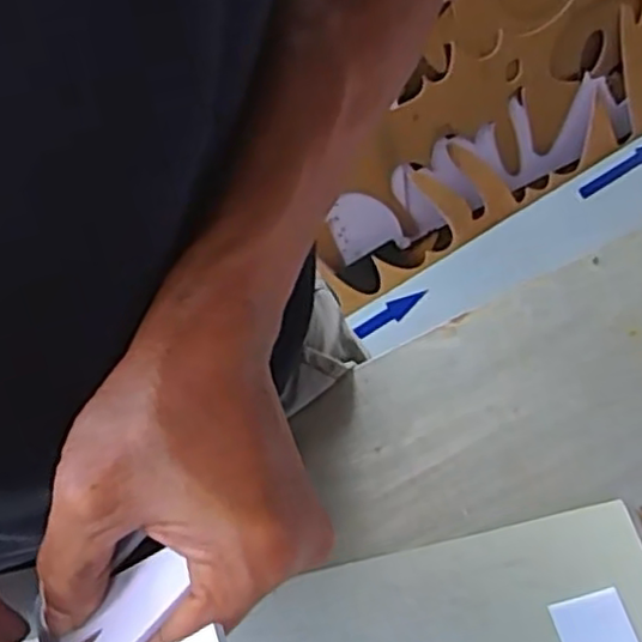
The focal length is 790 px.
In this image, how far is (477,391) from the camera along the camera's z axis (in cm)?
48.2

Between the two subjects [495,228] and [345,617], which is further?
[495,228]

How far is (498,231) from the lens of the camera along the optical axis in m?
1.421

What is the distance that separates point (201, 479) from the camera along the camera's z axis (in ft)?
0.763

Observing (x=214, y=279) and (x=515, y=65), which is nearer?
(x=214, y=279)

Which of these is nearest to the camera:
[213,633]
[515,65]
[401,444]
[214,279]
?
[213,633]

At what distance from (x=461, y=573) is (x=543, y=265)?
3.590ft

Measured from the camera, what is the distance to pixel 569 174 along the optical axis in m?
1.490

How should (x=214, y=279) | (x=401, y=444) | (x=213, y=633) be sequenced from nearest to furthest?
1. (x=213, y=633)
2. (x=214, y=279)
3. (x=401, y=444)

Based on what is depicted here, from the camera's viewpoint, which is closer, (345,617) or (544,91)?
(345,617)

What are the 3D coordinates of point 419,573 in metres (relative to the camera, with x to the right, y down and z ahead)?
(0.053, 0.136, 0.417)

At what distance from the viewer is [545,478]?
0.456 metres

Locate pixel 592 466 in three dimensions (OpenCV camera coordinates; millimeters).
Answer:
(159, 86, 462)

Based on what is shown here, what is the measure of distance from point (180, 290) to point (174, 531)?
0.077 m

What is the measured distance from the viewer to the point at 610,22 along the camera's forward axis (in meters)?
1.426

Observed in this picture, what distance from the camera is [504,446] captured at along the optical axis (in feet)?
1.524

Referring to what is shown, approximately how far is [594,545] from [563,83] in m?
1.190

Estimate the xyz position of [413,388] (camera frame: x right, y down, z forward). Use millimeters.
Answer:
(56, 42, 479)

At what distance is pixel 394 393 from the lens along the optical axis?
1.569 ft

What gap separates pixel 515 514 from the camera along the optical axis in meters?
0.440

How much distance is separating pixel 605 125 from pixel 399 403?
47.31 inches

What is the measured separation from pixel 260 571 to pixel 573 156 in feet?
4.646

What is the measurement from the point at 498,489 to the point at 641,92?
127.0 centimetres
